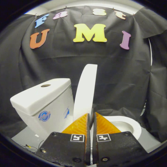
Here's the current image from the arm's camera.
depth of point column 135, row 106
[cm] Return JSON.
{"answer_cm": 94.6}

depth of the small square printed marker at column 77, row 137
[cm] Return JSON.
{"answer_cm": 6.1}

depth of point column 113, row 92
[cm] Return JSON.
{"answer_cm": 98.0}

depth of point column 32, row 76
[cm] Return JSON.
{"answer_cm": 87.9}

